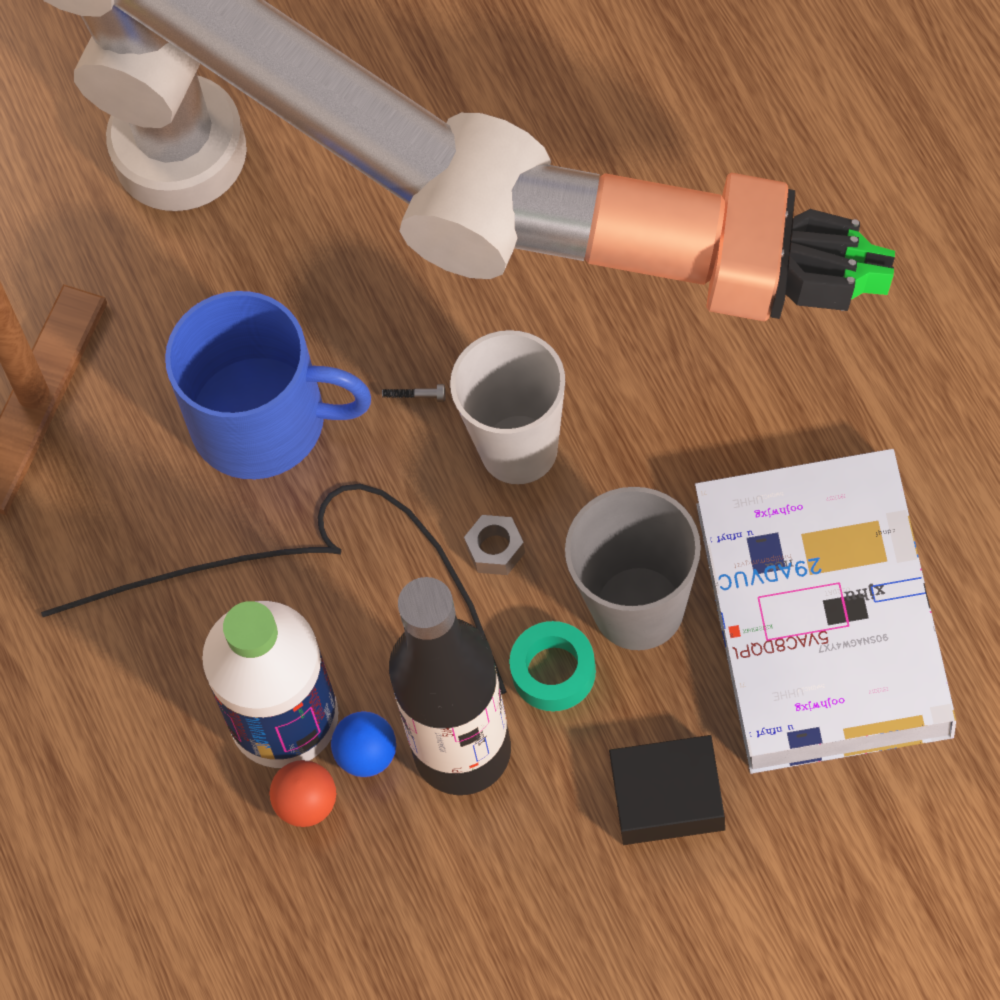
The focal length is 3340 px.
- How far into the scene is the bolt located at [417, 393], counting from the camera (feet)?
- 7.0 feet
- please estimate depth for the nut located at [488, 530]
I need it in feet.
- 6.8 feet
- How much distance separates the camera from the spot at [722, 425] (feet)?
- 6.9 feet
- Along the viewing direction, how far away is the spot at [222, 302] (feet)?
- 6.8 feet
